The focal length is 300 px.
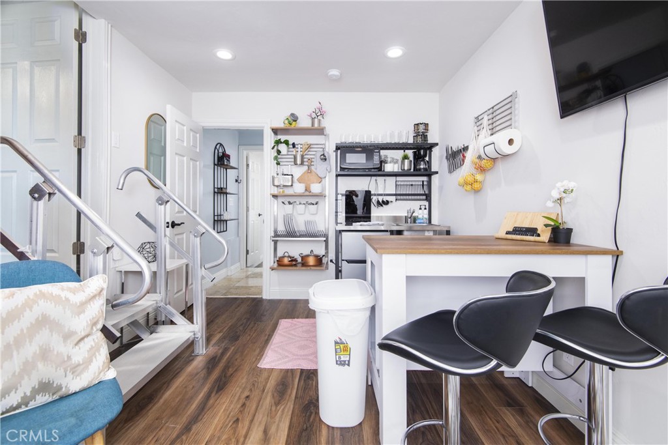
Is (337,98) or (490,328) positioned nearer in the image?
(490,328)

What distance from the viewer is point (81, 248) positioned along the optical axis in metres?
2.26

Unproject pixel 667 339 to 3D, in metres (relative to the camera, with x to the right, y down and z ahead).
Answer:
(0.94, 0.33, 0.84)

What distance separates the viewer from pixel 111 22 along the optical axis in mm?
2324

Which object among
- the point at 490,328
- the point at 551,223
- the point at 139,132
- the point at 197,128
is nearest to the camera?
the point at 490,328

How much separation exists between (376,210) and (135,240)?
8.44 ft

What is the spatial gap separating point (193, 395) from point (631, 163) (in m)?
2.54

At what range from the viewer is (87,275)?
227 centimetres

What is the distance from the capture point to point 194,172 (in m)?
3.46

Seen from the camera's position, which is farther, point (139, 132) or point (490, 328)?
point (139, 132)

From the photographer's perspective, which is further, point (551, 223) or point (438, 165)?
point (438, 165)

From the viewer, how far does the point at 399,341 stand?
3.46 ft

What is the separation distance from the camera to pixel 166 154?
3020 millimetres

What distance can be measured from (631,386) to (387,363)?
106cm

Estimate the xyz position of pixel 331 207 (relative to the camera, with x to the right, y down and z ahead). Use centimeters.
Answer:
(-3, -19, 377)

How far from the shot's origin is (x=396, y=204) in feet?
12.3

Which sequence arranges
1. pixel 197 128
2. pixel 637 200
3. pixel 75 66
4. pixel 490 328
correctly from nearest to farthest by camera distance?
pixel 490 328 < pixel 637 200 < pixel 75 66 < pixel 197 128

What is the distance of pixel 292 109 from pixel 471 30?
2.10 metres

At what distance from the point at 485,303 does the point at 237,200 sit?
5177 mm

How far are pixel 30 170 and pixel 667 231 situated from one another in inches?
139

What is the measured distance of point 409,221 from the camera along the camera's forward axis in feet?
12.2

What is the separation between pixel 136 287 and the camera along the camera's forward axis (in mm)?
2492

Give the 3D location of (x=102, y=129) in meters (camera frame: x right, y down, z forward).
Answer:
(-1.80, -0.73, 2.31)
